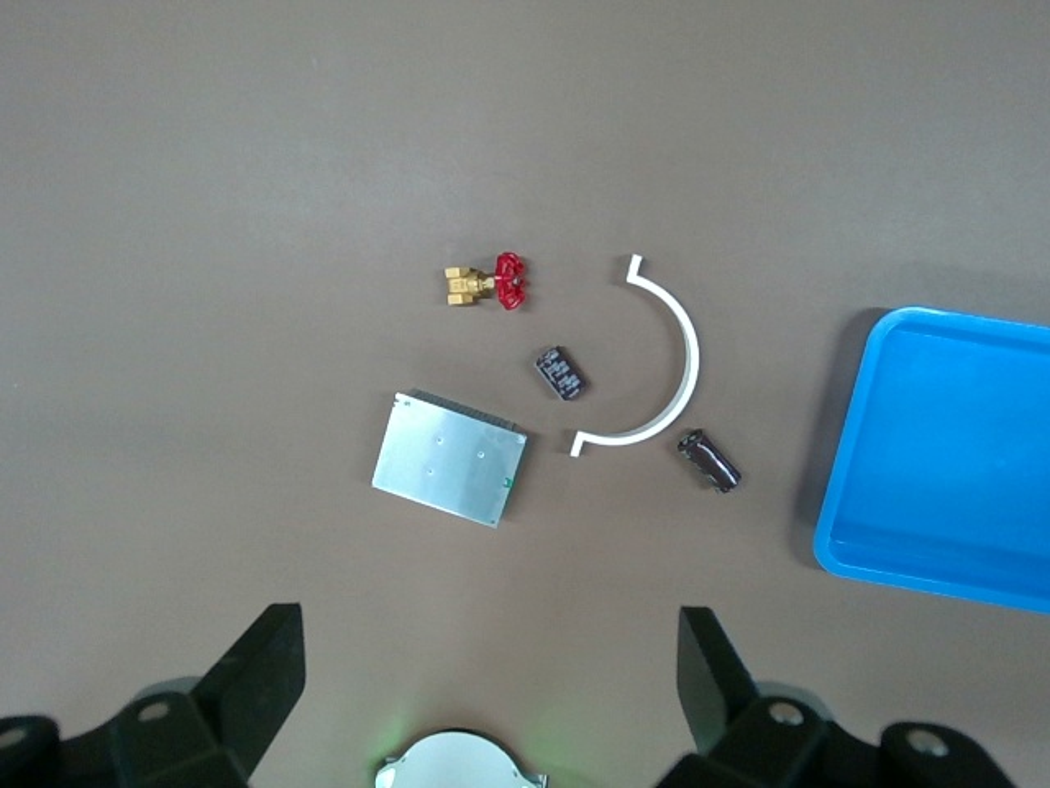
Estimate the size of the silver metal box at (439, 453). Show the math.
Physical size ≈ 12.9 cm
Edge pixels: (386, 435), (513, 478)
Apparent size = √((513 − 386)² + (478 − 435)²) = 134 px
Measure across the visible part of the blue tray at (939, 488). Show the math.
Physical size ≈ 26.2 cm
Edge pixels: (929, 591), (975, 317)
Apparent size = √((975 − 929)² + (591 − 317)²) = 278 px
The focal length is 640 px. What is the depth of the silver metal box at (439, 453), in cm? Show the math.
Distance = focal length × physical size / apparent size = 640 × 12.9 / 134 = 61.6 cm
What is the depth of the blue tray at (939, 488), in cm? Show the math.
Distance = focal length × physical size / apparent size = 640 × 26.2 / 278 = 60.3 cm
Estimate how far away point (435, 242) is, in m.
0.607
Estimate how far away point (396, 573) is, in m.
0.678
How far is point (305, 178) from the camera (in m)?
0.604
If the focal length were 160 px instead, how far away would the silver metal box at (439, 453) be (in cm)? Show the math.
Distance = focal length × physical size / apparent size = 160 × 12.9 / 134 = 15.4 cm
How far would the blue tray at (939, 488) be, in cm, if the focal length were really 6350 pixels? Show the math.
Distance = focal length × physical size / apparent size = 6350 × 26.2 / 278 = 598.5 cm
